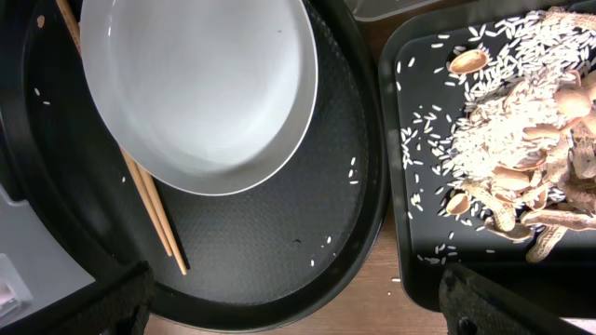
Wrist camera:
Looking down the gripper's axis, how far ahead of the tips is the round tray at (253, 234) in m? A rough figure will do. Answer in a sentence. I'd say 0.15 metres.
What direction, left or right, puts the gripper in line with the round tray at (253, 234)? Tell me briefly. My answer: left.
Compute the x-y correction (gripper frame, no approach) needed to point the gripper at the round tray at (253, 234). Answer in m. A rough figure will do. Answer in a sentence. It's 0.04 metres left and 0.10 metres down in the gripper's frame.
